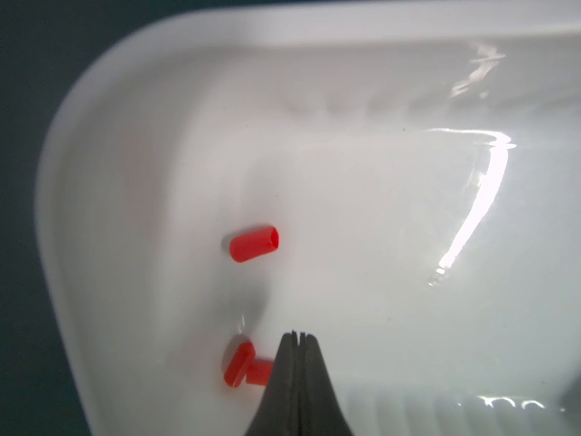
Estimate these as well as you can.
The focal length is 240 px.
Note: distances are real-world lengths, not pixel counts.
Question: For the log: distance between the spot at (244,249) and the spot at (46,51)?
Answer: Close to 118 millimetres.

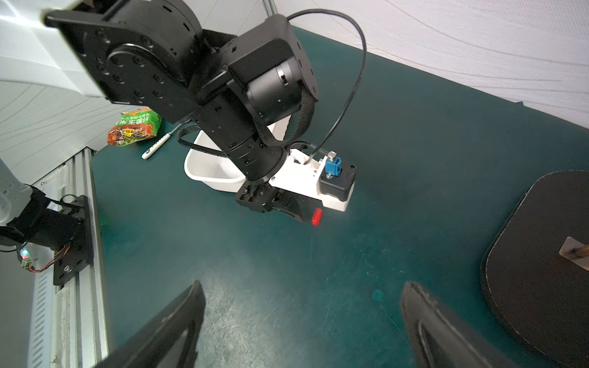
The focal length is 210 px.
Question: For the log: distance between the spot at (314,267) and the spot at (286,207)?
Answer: Close to 112 millimetres.

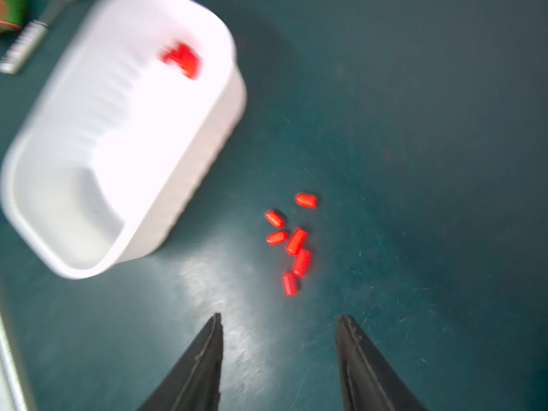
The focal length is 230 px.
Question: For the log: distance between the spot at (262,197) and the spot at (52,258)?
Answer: Close to 195 millimetres.

